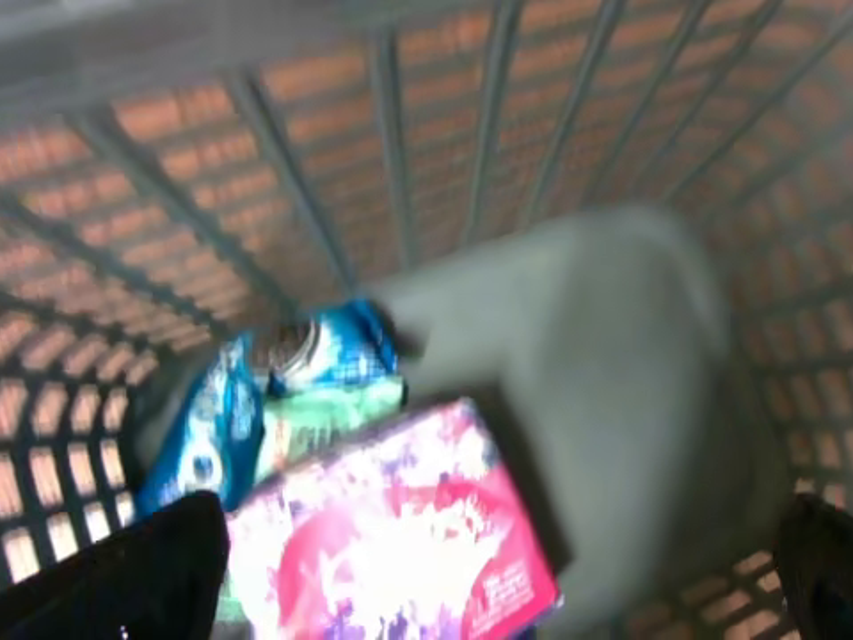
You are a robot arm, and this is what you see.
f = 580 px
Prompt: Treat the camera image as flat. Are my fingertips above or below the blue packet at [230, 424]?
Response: Below.

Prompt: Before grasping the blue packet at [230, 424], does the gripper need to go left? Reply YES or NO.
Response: YES.

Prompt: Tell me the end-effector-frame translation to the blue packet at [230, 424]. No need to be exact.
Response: Left 14cm; down 10cm; forward 17cm.

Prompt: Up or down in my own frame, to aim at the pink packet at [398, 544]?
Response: Down.

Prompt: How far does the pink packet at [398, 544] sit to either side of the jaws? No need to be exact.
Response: Left 4cm.

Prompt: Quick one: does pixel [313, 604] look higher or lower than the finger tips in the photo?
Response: Lower.

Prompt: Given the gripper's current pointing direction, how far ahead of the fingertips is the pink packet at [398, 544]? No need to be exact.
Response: 12cm.

